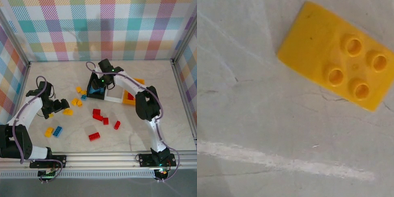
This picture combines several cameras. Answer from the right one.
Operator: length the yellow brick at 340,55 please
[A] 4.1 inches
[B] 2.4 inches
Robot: [B] 2.4 inches
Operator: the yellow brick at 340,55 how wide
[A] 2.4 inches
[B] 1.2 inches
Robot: [B] 1.2 inches
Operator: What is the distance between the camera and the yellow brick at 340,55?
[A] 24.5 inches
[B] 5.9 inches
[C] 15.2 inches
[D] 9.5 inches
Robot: [B] 5.9 inches
